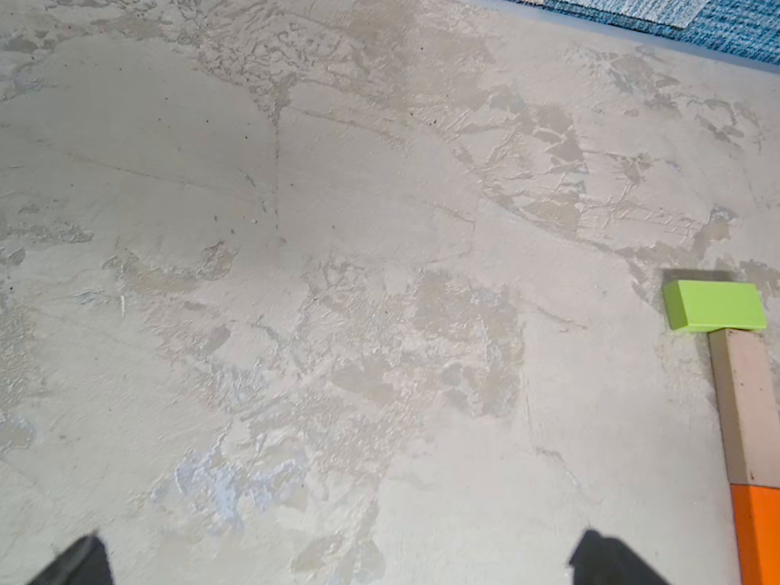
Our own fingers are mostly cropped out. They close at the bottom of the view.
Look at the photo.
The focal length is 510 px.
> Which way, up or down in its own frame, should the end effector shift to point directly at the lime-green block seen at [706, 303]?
In the gripper's own frame, pointing straight at the lime-green block seen at [706, 303] requires the gripper to move down.
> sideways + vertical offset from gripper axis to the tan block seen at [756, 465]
To line the gripper up with the tan block seen at [756, 465] in its own frame, it should move 238 mm right and 147 mm down.
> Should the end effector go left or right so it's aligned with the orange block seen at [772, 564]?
The orange block seen at [772, 564] is positioned to the gripper's right.
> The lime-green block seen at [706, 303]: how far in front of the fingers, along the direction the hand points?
For the fingertips to be even with the lime-green block seen at [706, 303], the arm must advance 229 mm.
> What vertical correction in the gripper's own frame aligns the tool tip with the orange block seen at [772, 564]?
The gripper's vertical error to the orange block seen at [772, 564], expressed in its own frame, is 179 mm down.
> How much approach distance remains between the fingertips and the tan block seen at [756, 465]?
In the pointing direction, the distance still to close between the jaws and the tan block seen at [756, 465] is 165 mm.
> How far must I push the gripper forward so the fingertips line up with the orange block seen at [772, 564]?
Along the tool axis, the orange block seen at [772, 564] sits beyond the tool tip by 127 mm.
